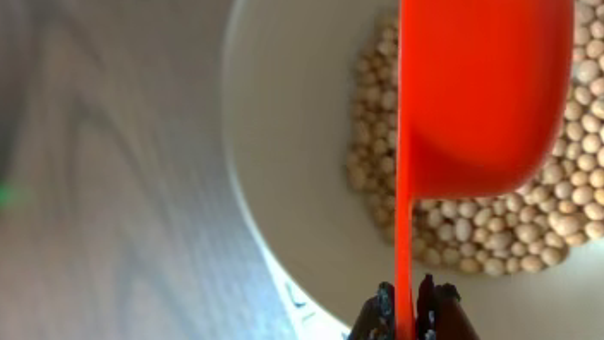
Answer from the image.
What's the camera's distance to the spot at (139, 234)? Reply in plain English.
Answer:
Estimated at 370 millimetres.
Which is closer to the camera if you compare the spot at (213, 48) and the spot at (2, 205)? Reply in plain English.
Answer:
The spot at (213, 48) is nearer the lens.
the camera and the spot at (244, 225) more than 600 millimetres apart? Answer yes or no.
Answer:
no
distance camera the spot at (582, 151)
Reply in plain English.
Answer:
Close to 185 millimetres.
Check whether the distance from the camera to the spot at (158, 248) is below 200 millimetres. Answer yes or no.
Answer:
no
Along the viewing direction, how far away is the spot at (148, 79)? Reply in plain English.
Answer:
Depth: 371 millimetres.
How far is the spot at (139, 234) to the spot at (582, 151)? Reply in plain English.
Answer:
That's roughly 275 millimetres.
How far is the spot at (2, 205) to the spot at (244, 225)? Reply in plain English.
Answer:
Somewhere around 225 millimetres.
